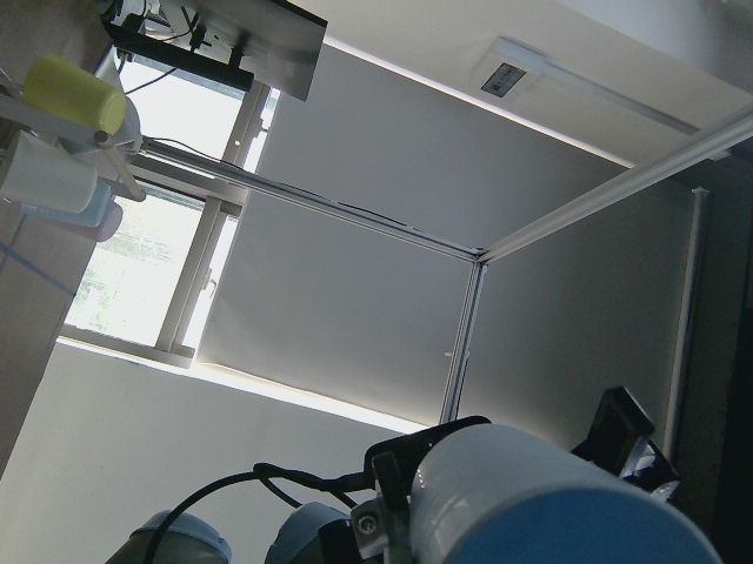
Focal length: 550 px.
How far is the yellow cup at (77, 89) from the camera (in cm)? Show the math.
Real span ~ 5.6 cm
Edge pixels: (68, 117), (84, 72)
Apparent span = sqrt((84 - 68)**2 + (117 - 72)**2) = 48 px
Depth = focal length * real span / apparent span = 550 * 5.6 / 48 = 64.2 cm
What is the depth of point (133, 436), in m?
2.162
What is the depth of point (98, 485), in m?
2.104
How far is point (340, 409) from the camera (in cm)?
248.8
